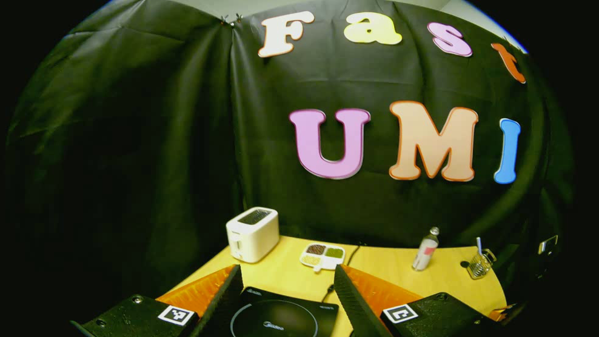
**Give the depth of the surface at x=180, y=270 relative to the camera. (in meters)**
0.488

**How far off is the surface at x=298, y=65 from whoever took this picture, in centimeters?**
69.5

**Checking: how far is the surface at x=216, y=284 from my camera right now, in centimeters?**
10.0

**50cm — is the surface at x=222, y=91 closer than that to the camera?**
No.

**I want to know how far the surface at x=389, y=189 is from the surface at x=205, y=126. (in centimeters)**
75.3

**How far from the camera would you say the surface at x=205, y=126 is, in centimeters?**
67.8

